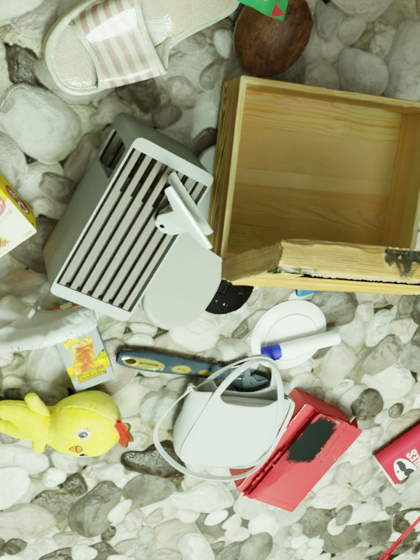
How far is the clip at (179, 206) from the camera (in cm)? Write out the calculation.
Edge pixels: (167, 175), (211, 248)
Actual size across the view ≈ 10.5 cm
Size in the image = √((211 - 167)² + (248 - 175)²) = 85 px
Focal length ≈ 710 px
Distance = focal length · actual size / size in the image = 710 · 10.5 / 85 = 87.7 cm
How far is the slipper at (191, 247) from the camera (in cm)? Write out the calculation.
Edge pixels: (182, 173), (157, 326)
Actual size across the view ≈ 22.0 cm
Size in the image = √((182 - 157)² + (326 - 173)²) = 155 px
Distance = focal length · actual size / size in the image = 710 · 22.0 / 155 = 100.8 cm
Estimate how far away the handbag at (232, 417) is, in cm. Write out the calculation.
Edge pixels: (156, 450), (281, 376)
Actual size across the view ≈ 23.5 cm
Size in the image = √((281 - 156)² + (450 - 376)²) = 145 px
Distance = focal length · actual size / size in the image = 710 · 23.5 / 145 = 115.1 cm
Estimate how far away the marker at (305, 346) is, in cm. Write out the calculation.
Edge pixels: (263, 355), (340, 337)
Actual size across the view ≈ 13.1 cm
Size in the image = √((340 - 263)² + (355 - 337)²) = 79 px
Distance = focal length · actual size / size in the image = 710 · 13.1 / 79 = 117.7 cm
